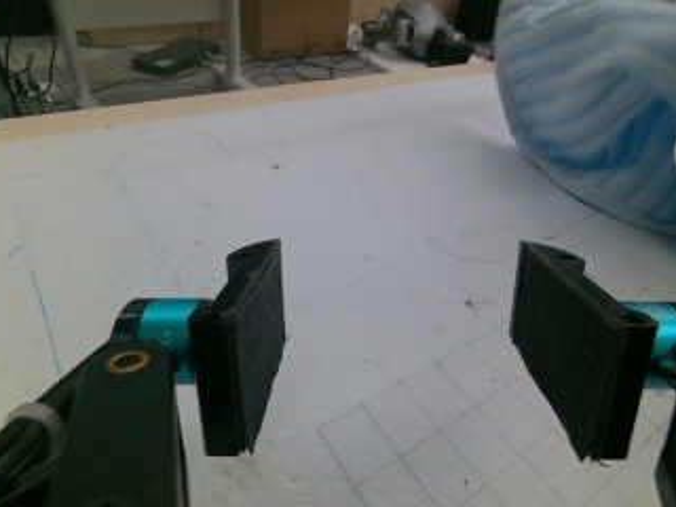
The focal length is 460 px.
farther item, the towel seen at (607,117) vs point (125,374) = towel seen at (607,117)
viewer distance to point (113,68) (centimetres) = 200.1
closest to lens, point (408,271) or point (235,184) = point (408,271)
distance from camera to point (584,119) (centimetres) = 29.0
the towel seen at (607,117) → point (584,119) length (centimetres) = 1.4
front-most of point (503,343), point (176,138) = point (503,343)
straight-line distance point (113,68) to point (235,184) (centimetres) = 208.1
